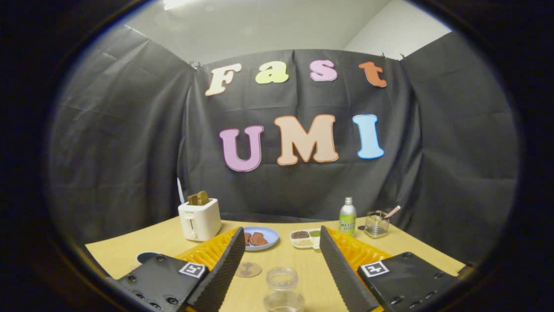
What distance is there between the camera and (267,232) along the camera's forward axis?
1.884 ft

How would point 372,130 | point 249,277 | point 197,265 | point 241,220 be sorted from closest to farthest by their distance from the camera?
point 197,265, point 249,277, point 372,130, point 241,220

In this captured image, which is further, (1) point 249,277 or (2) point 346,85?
(2) point 346,85

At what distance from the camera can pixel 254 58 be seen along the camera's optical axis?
1028 mm

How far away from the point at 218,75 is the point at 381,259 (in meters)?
1.427

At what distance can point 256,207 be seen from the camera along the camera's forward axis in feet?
2.993

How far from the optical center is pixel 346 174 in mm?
808

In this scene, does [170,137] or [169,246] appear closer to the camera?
[169,246]

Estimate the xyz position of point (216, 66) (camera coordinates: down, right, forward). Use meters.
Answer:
(-0.889, -0.531, 1.111)

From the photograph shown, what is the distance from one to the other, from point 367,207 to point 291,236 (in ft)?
1.608

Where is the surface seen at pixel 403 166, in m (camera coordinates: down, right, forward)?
(0.056, 0.735, 0.722)

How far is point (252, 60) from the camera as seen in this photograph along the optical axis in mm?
1028

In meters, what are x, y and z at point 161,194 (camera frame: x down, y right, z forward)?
(0.270, -0.762, 0.828)

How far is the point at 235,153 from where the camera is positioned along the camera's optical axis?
3.163ft

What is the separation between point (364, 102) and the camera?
0.827 metres

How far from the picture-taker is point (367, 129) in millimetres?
800

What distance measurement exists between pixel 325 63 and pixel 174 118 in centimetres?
118.4

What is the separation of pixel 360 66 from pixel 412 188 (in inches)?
38.89

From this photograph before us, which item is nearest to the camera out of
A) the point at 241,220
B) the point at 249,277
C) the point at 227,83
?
the point at 249,277

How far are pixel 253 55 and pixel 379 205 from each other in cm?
149.4

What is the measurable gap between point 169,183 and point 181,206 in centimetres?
56.8

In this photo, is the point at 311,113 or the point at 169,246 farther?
the point at 311,113

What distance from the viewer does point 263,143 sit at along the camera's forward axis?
927 mm
